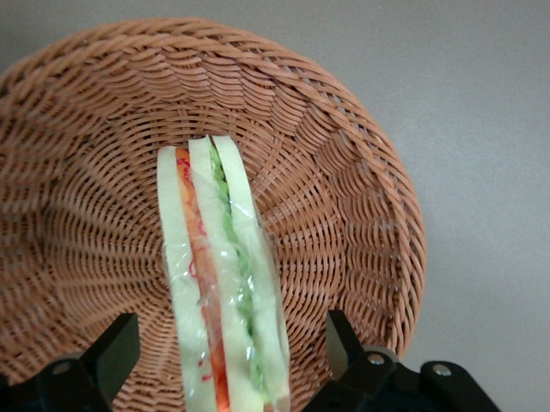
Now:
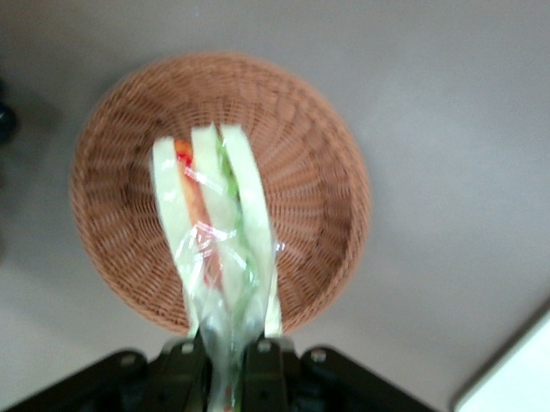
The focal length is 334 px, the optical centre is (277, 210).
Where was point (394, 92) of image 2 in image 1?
[440, 83]
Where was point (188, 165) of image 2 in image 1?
moved
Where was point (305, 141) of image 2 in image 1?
[315, 159]
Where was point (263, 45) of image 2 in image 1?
[245, 18]
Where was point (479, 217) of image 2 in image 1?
out of view
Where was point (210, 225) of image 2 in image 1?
moved
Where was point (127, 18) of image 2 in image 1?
out of view
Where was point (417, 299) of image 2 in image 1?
[476, 373]
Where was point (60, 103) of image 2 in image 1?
out of view
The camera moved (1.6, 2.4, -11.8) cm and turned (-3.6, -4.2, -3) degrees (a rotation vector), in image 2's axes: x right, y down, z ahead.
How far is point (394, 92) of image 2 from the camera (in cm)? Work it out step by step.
In image 1: (440, 83)
Lens distortion: small
Corrected for the turn = (440, 83) rotated by (3.6, 4.2, 3) degrees = (484, 63)
Parallax in x = 484 - 394 = 90 px
Pixels from centre = 484 - 277 = 207 px
Depth = (focal length * move right - pixels from centre * move ahead) / parallax = (334 * 1.6 - 207 * (-11.8)) / 90 = (534.4 - (-2442.6)) / 90 = 2977 / 90 = 33.1 cm
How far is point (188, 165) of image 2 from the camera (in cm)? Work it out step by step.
In image 1: it moved, so can't triangulate
Depth by eye: about 14.2 cm
